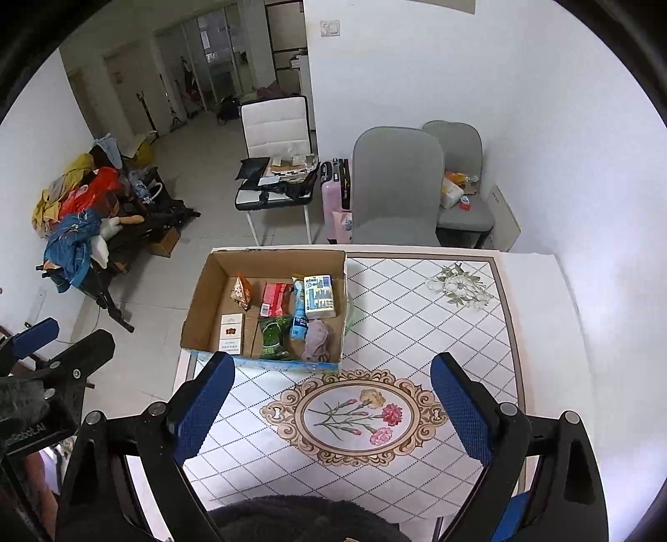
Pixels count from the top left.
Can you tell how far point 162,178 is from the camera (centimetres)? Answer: 227.9 centimetres
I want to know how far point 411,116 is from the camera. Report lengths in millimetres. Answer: 1067 millimetres
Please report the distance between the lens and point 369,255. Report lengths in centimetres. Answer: 66.7 centimetres
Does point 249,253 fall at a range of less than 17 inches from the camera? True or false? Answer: False
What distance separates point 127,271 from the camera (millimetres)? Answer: 1589 millimetres
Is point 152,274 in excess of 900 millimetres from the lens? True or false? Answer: True
